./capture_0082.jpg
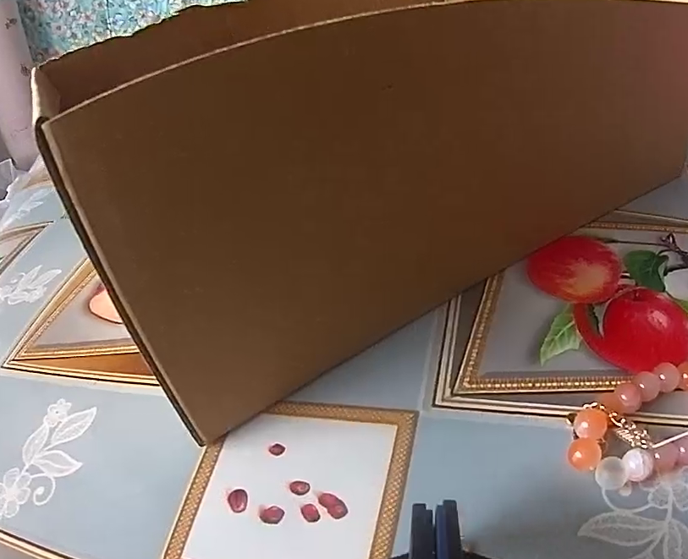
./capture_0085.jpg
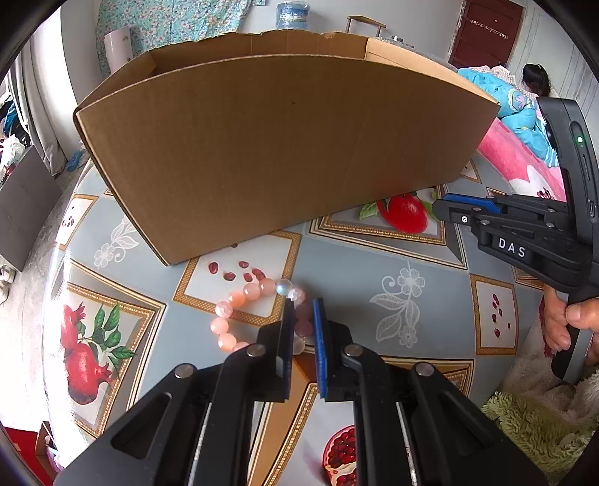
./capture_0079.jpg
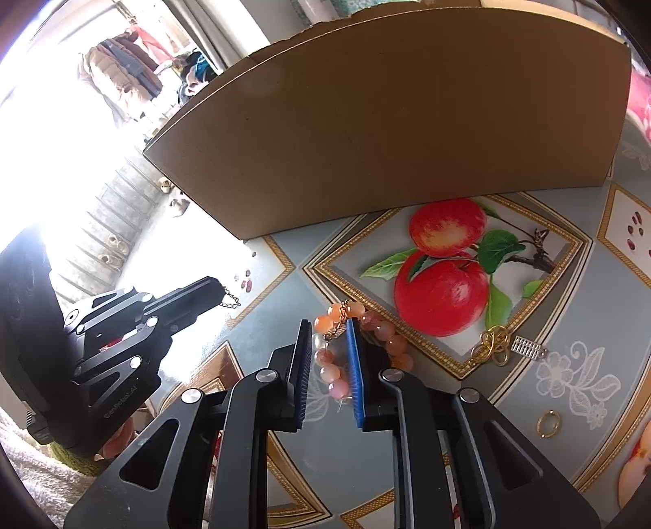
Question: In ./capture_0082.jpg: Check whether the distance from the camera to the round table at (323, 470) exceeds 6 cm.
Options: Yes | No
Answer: Yes

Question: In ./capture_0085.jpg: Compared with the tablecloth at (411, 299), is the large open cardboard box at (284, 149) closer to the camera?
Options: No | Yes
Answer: Yes

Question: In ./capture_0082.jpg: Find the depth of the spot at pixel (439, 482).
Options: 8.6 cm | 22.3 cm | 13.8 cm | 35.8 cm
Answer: 13.8 cm

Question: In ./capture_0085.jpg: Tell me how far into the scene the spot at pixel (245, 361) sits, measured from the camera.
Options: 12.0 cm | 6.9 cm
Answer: 6.9 cm

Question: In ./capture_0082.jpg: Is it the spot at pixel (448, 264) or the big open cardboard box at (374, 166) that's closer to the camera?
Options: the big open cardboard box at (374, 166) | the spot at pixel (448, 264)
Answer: the big open cardboard box at (374, 166)

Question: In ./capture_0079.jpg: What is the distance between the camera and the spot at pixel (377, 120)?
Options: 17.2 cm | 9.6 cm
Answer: 9.6 cm

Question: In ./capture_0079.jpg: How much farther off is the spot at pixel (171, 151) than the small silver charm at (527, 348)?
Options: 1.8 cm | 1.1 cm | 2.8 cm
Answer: 2.8 cm

